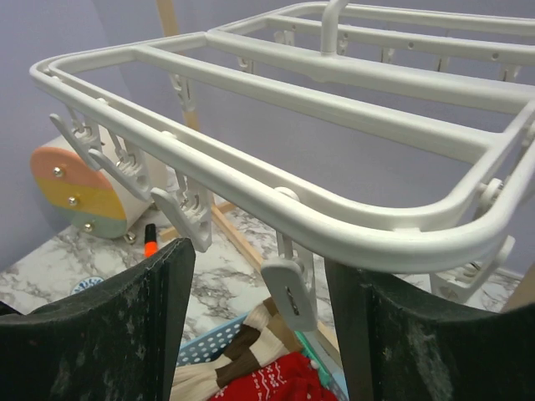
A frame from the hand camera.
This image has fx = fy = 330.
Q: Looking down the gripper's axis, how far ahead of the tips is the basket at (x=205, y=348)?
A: 72mm
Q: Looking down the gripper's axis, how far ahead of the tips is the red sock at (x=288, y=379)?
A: 24mm
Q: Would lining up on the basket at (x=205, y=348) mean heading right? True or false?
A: false
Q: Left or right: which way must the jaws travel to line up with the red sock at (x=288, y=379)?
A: right
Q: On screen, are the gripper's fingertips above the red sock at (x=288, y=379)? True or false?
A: true
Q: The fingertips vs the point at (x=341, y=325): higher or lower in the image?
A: higher
